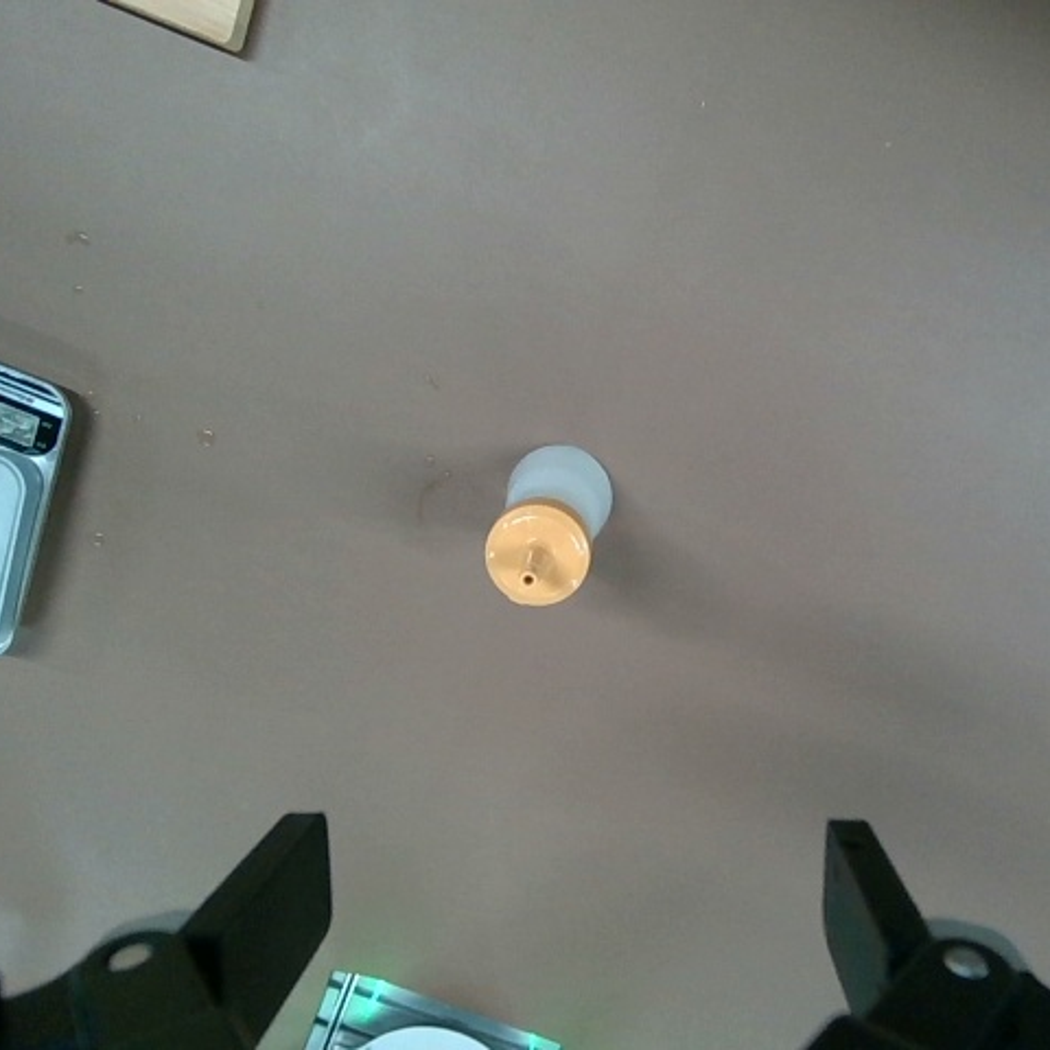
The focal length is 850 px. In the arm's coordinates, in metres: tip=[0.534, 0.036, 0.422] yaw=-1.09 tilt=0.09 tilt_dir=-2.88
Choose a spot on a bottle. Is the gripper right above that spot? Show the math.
Bottle: at (539, 550)
Spot straight below the gripper: (629, 492)
Gap right in the image ≈ -0.041 m
Gap up in the image ≈ -0.003 m
Image right, in the arm's axes = (cos(yaw), sin(yaw)) = (cos(-1.09), sin(-1.09)) = (0.462, -0.887)
Image up, in the arm's axes = (-sin(yaw), cos(yaw)) = (0.887, 0.462)
Move = gap right × image right + gap up × image up = -0.041 × (0.462, -0.887) + (-0.003) × (0.887, 0.462) = (-0.022, 0.035) m
New position = tip + move = (0.534, 0.036) + (-0.022, 0.035) = (0.512, 0.071) m
Length of the move = √((-0.022)² + 0.035²) = 0.041 m
Lined up (within 0.02 m)? 0.041 ≥ 0.02, so no
